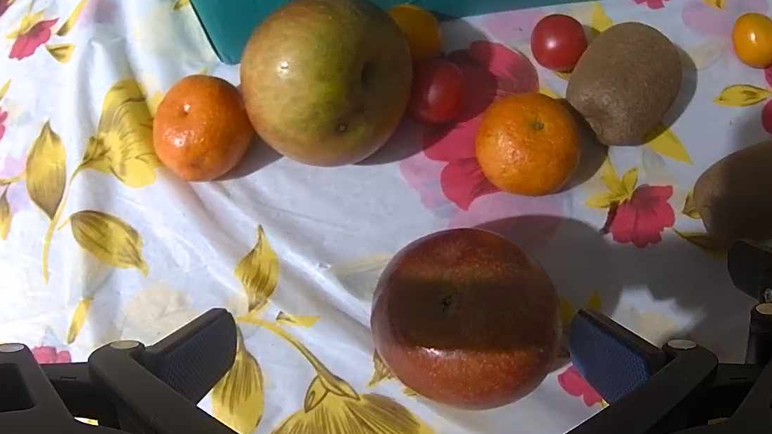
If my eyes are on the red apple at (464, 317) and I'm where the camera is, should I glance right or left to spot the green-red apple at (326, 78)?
left
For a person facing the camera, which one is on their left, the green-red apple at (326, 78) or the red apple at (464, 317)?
the red apple
